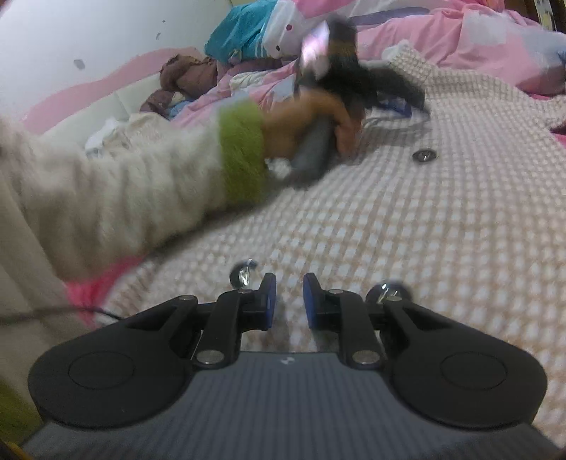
If a line-scan sensor read this frame column by column starting from the left edge, which would it capture first, the cardigan at (442, 219) or the green cuff at (242, 151)?
the green cuff
In a horizontally flipped copy of this image, which side of the green cuff at (242, 151) would the cardigan at (442, 219) be on, right or left?
left
Applying a synthetic depth-of-field filter focused right near the lens, which would lose more detail, the green cuff at (242, 151) or the cardigan at (442, 219)?
the green cuff
If both were identical tools, which would look larger to this wrist camera, the green cuff at (242, 151) or the cardigan at (442, 219)?
the cardigan
